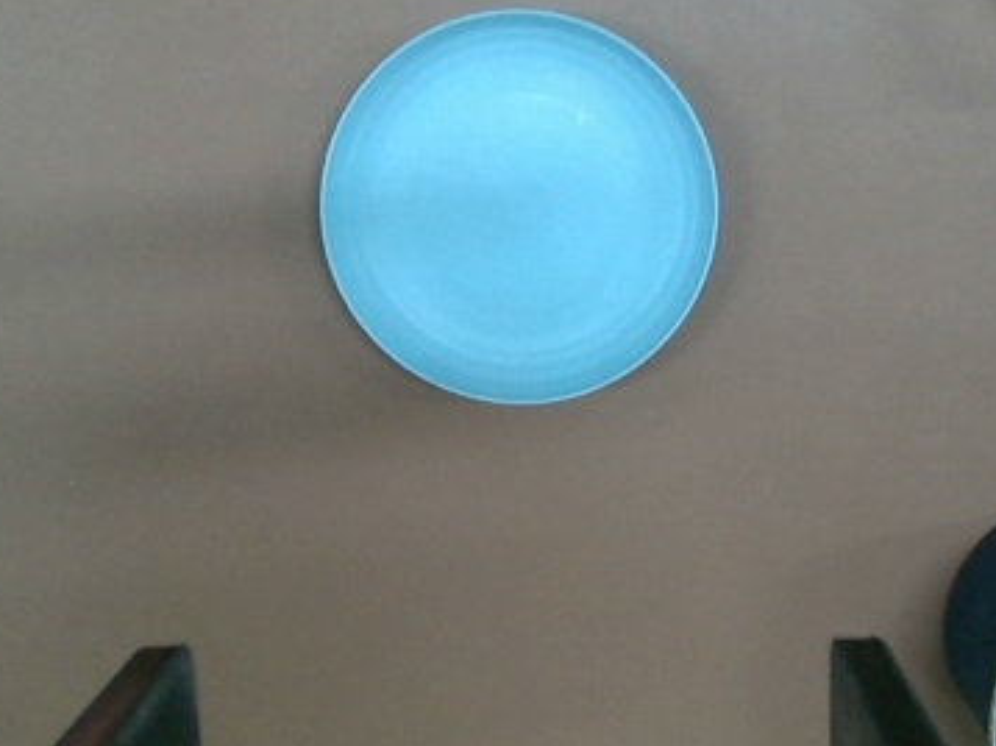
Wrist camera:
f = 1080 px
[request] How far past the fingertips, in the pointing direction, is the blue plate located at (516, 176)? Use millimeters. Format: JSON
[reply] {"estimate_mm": 402}
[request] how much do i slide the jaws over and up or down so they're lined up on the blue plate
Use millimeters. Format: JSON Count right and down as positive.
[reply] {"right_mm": -23, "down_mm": -58}
